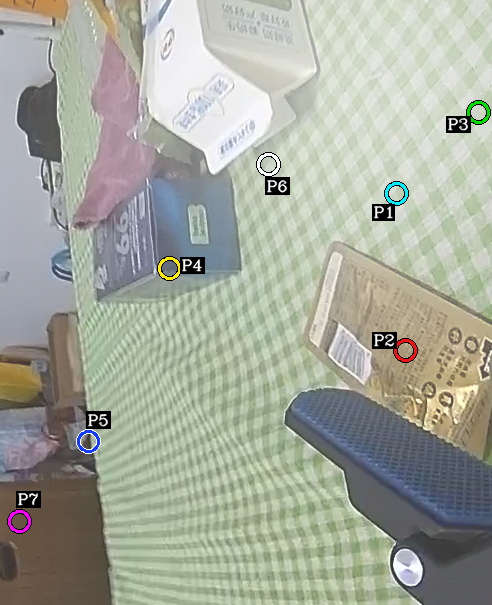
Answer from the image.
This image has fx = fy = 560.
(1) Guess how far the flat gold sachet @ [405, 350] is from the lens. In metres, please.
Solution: 0.235
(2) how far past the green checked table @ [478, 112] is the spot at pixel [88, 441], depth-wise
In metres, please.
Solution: 2.222
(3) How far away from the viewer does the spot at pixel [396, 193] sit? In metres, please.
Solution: 0.244
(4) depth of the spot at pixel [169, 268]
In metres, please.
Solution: 0.337
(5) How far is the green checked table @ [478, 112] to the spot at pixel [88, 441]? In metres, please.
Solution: 2.454
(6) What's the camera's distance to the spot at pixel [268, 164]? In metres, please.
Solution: 0.330
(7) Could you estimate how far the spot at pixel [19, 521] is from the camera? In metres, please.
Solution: 1.111
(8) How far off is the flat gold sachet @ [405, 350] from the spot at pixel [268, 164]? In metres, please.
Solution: 0.151
